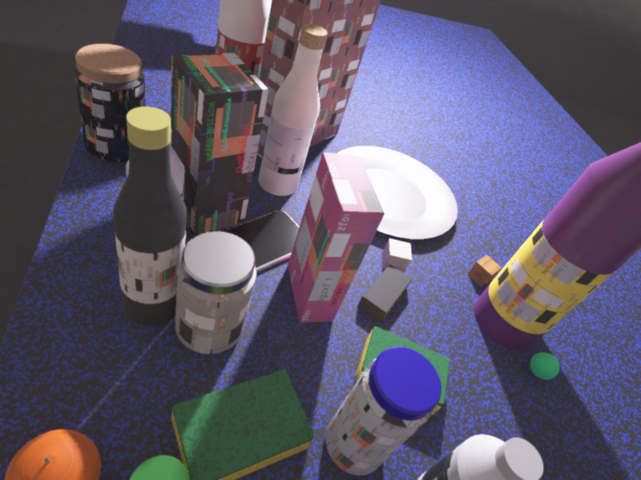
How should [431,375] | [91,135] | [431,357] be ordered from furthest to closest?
1. [91,135]
2. [431,357]
3. [431,375]

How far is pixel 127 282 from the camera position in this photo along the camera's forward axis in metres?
0.423

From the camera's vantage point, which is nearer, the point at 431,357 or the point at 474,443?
the point at 474,443

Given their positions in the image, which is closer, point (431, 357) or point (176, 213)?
point (176, 213)

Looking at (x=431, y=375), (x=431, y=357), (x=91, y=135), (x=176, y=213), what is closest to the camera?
(x=431, y=375)

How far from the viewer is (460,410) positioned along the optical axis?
19.35 inches

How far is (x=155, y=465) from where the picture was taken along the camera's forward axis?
337mm

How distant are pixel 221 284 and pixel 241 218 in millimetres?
222

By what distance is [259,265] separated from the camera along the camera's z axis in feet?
1.806

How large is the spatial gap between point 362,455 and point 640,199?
0.335 m

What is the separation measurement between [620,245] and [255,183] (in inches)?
18.04

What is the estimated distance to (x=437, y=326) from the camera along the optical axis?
566mm

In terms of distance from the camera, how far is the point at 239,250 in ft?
1.359

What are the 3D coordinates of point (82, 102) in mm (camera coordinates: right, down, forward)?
(-295, -171, 560)

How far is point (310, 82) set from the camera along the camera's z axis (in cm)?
55.2

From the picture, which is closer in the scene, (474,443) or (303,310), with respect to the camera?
(474,443)

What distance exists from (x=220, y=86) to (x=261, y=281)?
0.226 m

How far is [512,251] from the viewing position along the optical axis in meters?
0.709

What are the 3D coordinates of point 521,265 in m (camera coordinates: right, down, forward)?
(0.230, 0.029, 0.516)

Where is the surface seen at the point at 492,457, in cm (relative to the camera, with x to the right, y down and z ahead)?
(13.0, 16.4, 34.0)

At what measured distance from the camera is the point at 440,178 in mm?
772

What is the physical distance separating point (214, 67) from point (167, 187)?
17.3 centimetres

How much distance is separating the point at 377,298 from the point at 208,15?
82.4 centimetres
